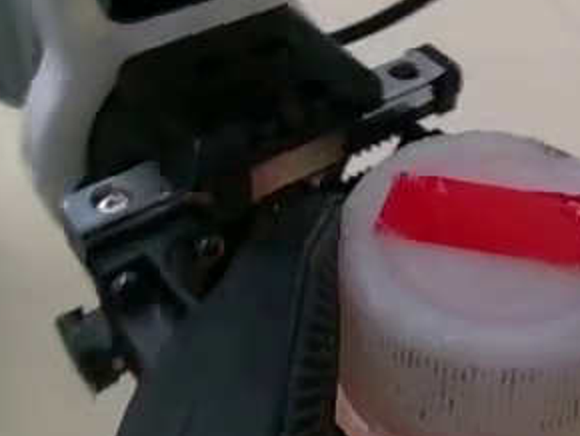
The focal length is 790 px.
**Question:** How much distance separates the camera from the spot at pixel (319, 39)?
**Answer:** Around 0.150 meters.

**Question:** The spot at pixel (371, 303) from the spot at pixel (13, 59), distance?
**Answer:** Roughly 0.153 meters in a straight line.

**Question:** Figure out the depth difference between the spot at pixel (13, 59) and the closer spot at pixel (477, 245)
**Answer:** Around 0.120 meters deeper.

